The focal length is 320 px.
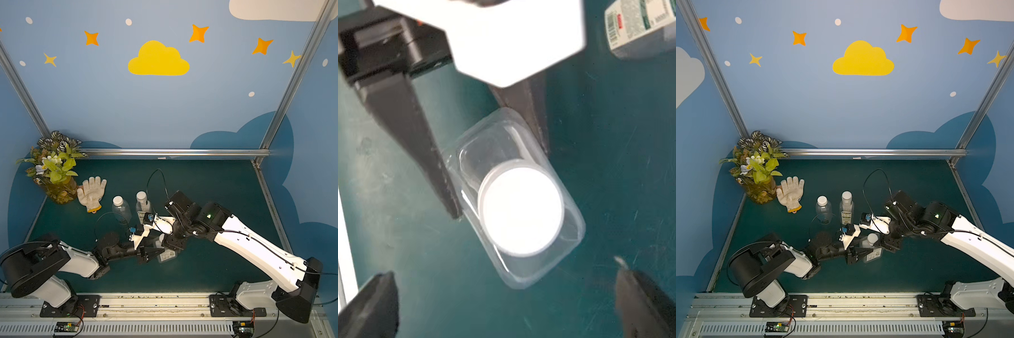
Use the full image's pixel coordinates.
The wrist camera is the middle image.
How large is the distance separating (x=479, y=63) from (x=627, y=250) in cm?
30.2

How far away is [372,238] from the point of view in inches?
12.30

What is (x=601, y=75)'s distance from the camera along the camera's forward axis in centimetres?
31.9

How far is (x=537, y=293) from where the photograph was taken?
0.33 meters

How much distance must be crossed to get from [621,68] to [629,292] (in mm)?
268

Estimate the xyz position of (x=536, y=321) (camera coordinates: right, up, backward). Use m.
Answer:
(0.028, -0.132, -0.337)

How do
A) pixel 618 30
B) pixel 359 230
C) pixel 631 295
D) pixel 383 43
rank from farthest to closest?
pixel 359 230 → pixel 618 30 → pixel 383 43 → pixel 631 295

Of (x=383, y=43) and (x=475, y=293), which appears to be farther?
(x=475, y=293)

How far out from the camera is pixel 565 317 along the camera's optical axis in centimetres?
34.0

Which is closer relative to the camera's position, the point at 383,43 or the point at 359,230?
the point at 383,43

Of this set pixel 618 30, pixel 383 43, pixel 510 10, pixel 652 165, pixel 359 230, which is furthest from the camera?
pixel 652 165

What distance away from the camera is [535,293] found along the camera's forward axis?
0.33 metres

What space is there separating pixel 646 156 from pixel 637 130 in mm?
26

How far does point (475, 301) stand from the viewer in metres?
0.33

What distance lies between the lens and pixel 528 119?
181 millimetres

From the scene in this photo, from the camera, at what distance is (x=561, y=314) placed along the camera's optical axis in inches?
13.36

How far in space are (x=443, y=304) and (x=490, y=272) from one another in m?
0.05

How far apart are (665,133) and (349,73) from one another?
0.31 metres

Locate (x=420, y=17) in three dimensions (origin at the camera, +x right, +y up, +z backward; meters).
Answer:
(-0.030, 0.048, -0.102)

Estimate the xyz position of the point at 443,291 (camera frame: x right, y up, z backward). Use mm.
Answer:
(-60, -104, -324)

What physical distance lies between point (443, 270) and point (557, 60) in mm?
270

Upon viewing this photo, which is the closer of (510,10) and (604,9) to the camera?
(510,10)

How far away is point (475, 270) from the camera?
1.070ft
